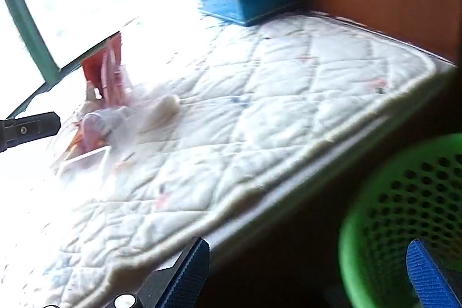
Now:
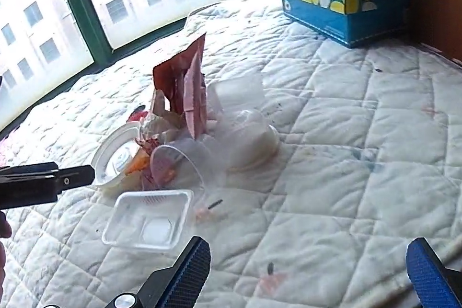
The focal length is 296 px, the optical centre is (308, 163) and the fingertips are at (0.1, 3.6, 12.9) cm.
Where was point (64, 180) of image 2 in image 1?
[21, 129]
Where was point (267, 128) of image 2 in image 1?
[168, 95]
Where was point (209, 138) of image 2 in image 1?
[125, 108]
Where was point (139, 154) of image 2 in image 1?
[77, 133]
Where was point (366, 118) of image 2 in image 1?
[247, 73]
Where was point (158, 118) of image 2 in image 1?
[89, 102]
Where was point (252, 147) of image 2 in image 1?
[157, 110]
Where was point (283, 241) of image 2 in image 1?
[172, 169]
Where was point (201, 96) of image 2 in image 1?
[120, 77]
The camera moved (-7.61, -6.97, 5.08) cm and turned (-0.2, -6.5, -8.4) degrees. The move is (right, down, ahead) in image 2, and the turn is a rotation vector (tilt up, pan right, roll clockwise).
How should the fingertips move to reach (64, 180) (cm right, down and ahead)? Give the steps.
Match in image 1: (21, 129)
Lens distortion: too large to triangulate
Depth by eye ~ 17.8 cm
Right of the camera ~ -19.6 cm
Down from the camera ~ 1.4 cm
Offset = (right, down, depth) - fingertips = (-19.6, 1.4, 17.8) - (0.1, 3.6, 12.9) = (-19.7, -2.2, 4.9) cm
If I closed now, would that point be between the fingertips? no
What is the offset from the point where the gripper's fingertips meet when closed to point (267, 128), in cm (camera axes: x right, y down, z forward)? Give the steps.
Match in image 1: (168, 95)
Lens distortion: too large to triangulate
Depth by eye ~ 28.1 cm
Right of the camera = (x - centre x) * depth / focal length = (267 - 308) * 28.1 / 296 = -3.9 cm
Down from the camera = (y - centre y) * depth / focal length = (128 - 163) * 28.1 / 296 = -3.3 cm
Offset = (right, down, depth) - fingertips = (-3.9, -3.3, 28.1) - (0.1, 3.6, 12.9) = (-4.0, -6.9, 15.2) cm
If I closed now, would that point be between the fingertips? no
